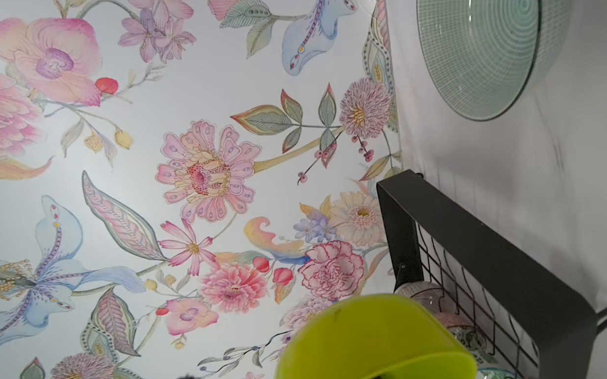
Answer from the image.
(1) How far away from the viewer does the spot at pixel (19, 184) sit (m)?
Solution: 0.461
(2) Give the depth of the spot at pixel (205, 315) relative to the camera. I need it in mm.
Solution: 631
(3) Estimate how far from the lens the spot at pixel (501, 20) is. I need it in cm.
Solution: 21.7
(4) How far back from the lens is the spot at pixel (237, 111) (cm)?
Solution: 48.3
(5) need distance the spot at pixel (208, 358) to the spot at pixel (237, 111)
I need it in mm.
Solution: 474
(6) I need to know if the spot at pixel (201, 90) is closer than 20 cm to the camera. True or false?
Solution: False
